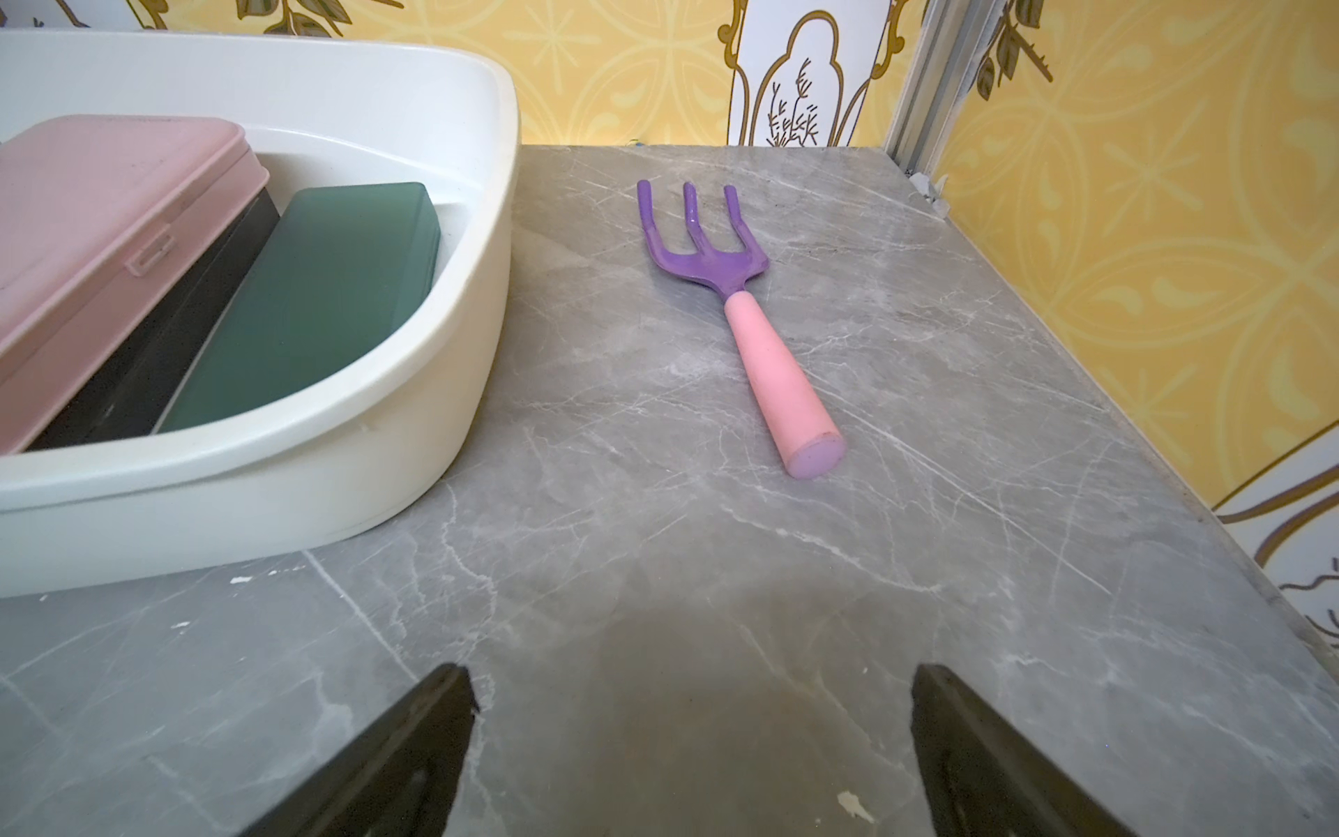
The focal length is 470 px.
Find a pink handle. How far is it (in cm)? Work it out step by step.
Pixel: (806, 437)
Endpoints: (755, 397), (801, 370)
Span in the image = sqrt((801 - 755)**2 + (397 - 370)**2) = 53 px
True span ~ 2.3 cm
Distance from the camera = focal length * true span / span in the image = 470 * 2.3 / 53 = 20.4 cm
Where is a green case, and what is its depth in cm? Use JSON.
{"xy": [337, 283], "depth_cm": 21.7}
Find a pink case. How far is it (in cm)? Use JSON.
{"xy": [123, 193], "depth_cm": 19.7}
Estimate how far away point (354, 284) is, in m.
0.218
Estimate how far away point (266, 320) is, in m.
0.198
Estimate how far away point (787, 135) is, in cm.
45.5
